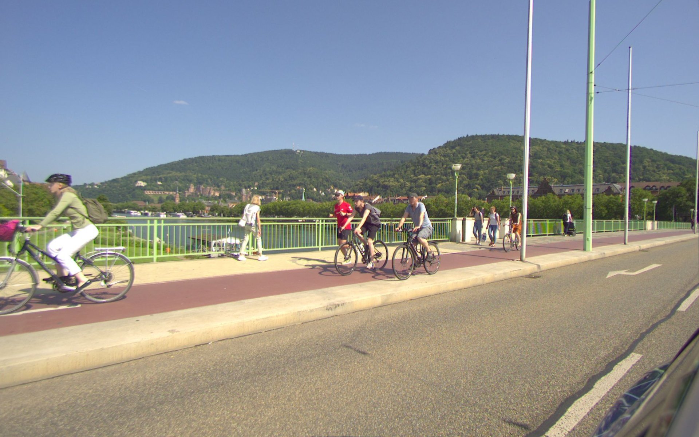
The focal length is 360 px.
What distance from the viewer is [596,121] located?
48.4 ft

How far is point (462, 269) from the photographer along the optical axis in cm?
885

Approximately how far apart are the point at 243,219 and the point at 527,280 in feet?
23.6

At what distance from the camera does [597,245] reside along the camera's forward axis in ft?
53.1

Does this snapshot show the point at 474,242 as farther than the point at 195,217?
Yes

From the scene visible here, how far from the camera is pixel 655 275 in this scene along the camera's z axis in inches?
370

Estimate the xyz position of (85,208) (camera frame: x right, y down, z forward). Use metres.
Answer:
(-3.49, -0.08, 4.87)

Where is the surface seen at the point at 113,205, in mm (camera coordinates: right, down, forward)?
(-3295, -115, 5154)

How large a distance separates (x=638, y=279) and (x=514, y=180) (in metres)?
11.8

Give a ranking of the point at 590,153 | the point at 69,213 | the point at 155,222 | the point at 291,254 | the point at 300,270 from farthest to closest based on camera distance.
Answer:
the point at 590,153
the point at 291,254
the point at 155,222
the point at 300,270
the point at 69,213

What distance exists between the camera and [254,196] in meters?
9.50

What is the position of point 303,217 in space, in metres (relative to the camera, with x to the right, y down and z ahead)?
(-1.30, 0.11, 11.36)

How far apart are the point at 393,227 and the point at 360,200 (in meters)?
6.28

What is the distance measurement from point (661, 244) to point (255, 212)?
23.3 meters

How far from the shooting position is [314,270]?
8.14m

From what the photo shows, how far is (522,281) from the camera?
8.57m

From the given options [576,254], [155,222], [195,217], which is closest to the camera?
[155,222]

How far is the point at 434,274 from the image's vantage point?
8119 mm

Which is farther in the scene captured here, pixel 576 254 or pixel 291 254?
pixel 576 254

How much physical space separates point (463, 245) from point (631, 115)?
12.3 m

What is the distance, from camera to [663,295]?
7.13 m

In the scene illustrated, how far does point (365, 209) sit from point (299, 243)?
3754mm
